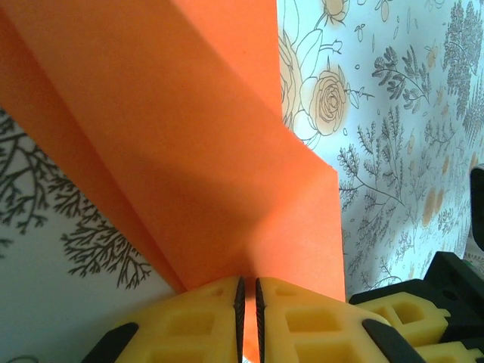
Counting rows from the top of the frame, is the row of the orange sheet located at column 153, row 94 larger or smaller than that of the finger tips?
smaller
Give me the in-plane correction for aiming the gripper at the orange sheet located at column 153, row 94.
2.2 cm left, 6.1 cm up
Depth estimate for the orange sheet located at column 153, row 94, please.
6.5 cm
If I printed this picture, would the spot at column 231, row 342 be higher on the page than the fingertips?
no
